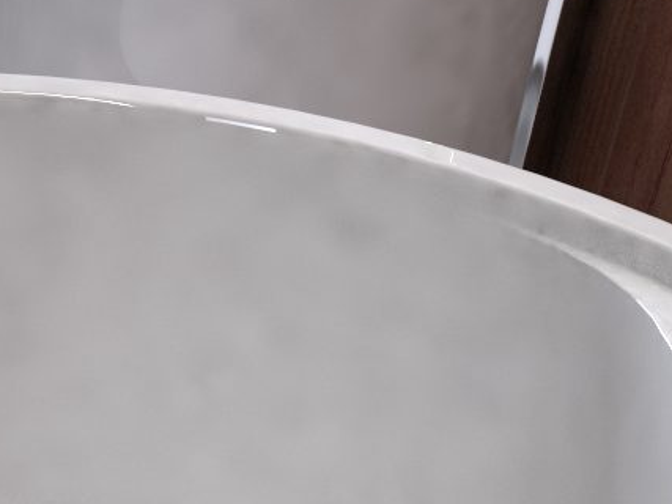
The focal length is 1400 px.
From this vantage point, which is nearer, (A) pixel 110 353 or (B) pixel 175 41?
(A) pixel 110 353

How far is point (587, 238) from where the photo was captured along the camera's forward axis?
370mm

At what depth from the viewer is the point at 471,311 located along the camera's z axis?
395 millimetres

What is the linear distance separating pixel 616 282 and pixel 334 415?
10 cm

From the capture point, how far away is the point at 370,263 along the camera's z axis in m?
0.40

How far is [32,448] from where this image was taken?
0.44m

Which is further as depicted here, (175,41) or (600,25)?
(600,25)

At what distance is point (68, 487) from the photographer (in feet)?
1.46

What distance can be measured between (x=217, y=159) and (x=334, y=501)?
0.12 metres

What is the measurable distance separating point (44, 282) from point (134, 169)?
0.15 ft

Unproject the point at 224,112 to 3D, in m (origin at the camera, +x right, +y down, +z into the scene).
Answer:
(-0.03, -0.04, 0.39)

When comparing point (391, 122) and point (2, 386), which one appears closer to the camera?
point (2, 386)

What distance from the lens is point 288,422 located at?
0.43m

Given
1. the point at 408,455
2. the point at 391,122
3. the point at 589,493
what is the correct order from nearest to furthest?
1. the point at 589,493
2. the point at 408,455
3. the point at 391,122

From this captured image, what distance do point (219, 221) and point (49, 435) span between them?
0.30ft

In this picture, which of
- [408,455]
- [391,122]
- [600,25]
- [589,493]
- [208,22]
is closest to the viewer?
[589,493]

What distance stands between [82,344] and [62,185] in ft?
0.17

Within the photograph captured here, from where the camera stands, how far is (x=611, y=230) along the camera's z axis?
14.4 inches

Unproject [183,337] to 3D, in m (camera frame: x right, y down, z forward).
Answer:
(-0.05, 0.03, 0.42)

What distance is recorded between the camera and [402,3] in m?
0.64

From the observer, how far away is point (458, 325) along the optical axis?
0.40 m

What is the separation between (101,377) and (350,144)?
0.11 meters

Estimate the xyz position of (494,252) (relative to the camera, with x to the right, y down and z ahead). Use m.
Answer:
(0.04, 0.00, 0.39)
